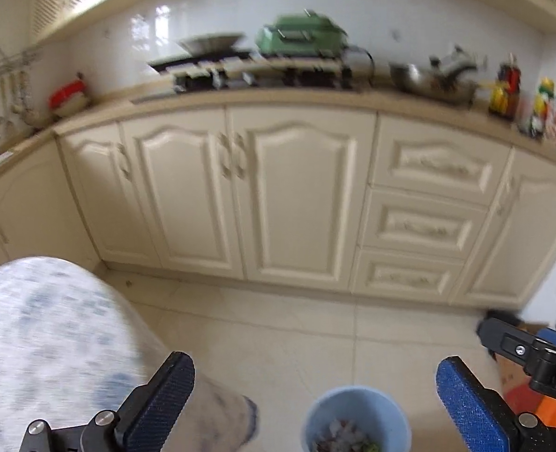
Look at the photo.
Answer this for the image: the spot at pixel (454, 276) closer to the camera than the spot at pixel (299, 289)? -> yep
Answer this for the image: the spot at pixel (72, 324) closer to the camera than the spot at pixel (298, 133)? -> yep
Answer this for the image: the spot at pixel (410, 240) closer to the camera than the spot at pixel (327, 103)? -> nope
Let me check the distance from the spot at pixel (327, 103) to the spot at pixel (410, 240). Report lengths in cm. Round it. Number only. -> 48
